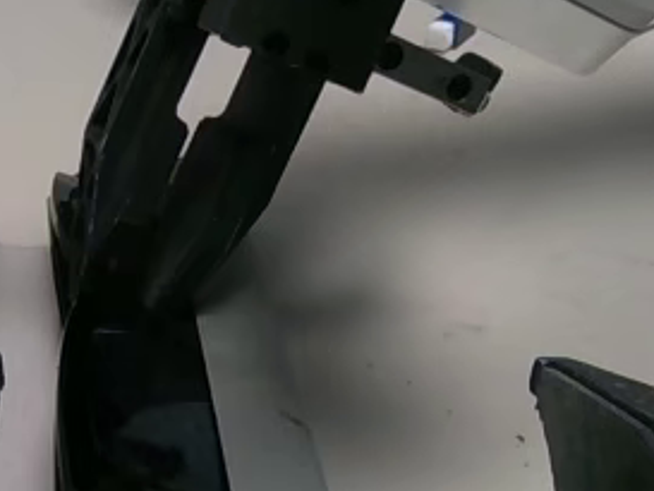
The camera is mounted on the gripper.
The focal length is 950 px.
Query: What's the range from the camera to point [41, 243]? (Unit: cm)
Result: 29.9 centimetres
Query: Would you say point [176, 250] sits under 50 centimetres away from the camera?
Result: yep
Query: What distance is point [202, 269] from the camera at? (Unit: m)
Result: 0.222 metres
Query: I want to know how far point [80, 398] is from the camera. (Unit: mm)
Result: 200 millimetres
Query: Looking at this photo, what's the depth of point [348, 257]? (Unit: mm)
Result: 293 millimetres
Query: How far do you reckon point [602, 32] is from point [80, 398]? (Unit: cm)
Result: 12.7 centimetres
